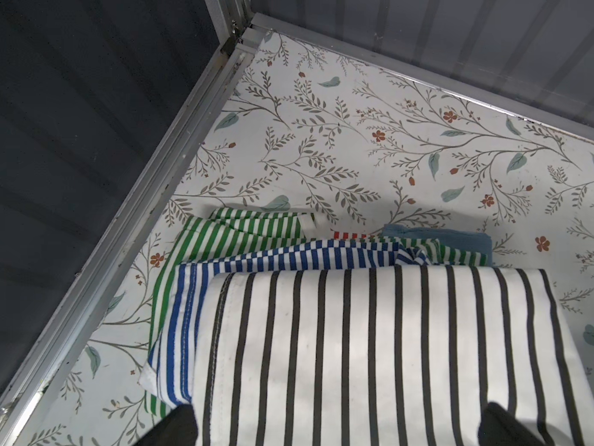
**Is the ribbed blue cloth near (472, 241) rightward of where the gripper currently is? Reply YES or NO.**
YES

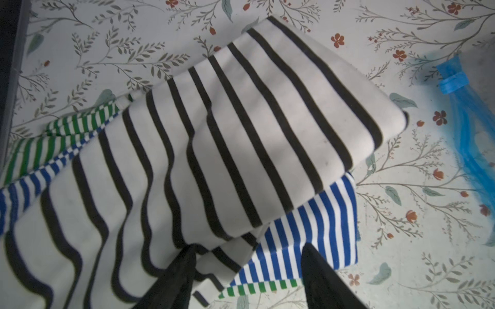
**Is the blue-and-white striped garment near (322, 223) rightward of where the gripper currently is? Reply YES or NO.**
YES

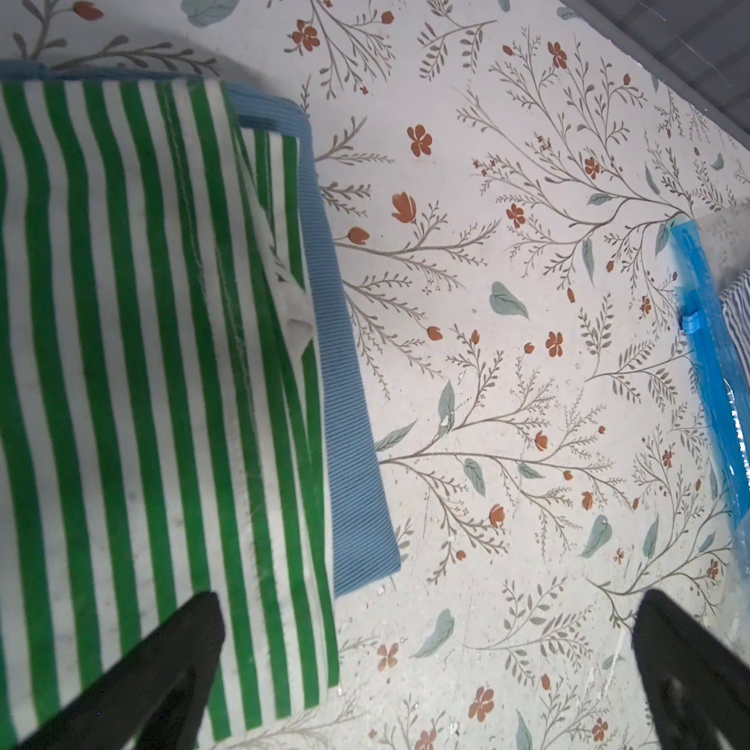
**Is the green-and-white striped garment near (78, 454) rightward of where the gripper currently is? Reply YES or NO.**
NO

